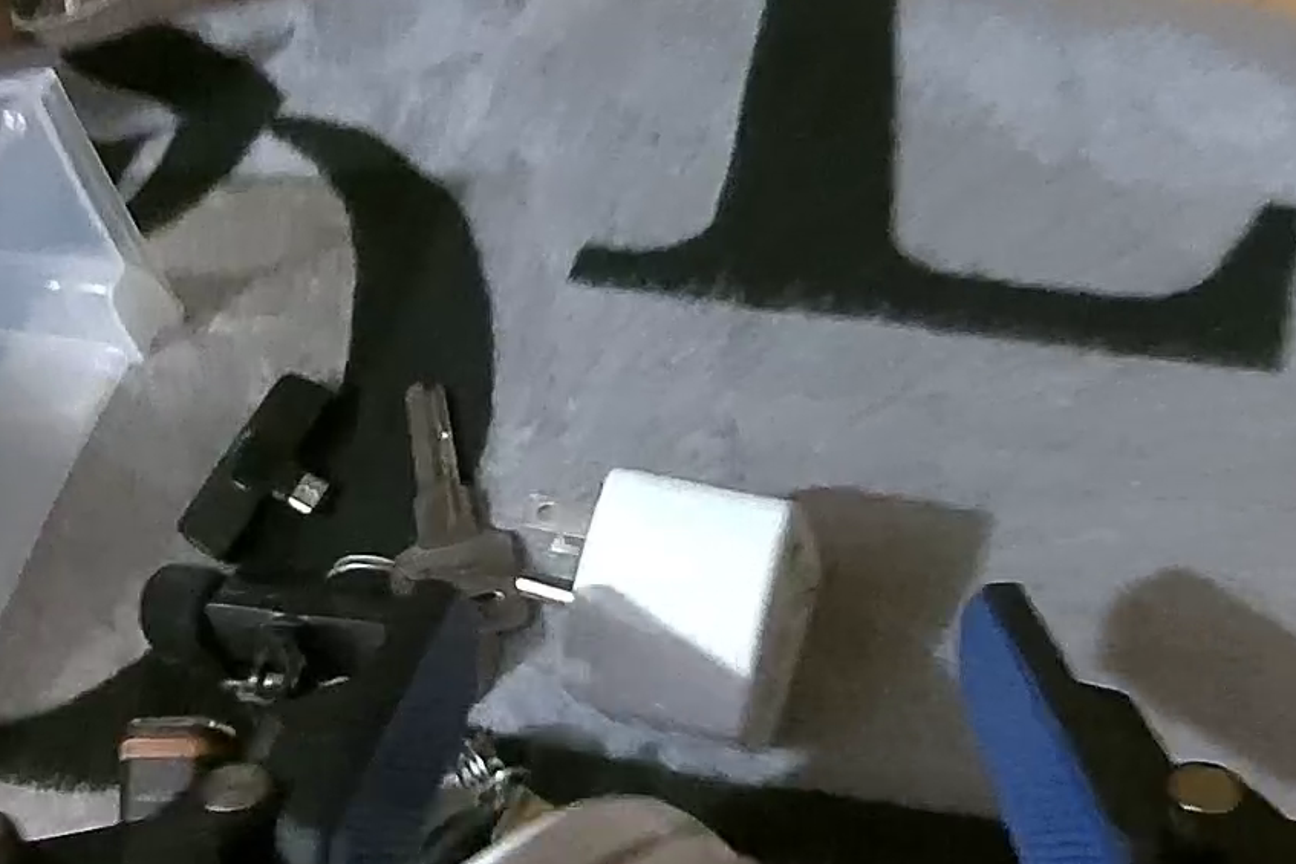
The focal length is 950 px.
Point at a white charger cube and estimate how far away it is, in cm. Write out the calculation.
Position in the image: (700, 598)
Endpoints: (659, 729), (716, 488)
Span in pixels = √((716 - 659)² + (729 - 488)²) = 248 px
Real span ≈ 3.6 cm
Distance = focal length × real span / span in pixels = 950 × 3.6 / 248 = 13.8 cm
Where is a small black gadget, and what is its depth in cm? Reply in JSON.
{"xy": [265, 461], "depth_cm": 18.0}
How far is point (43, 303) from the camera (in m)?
0.211
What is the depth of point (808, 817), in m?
0.137
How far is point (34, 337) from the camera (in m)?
0.214
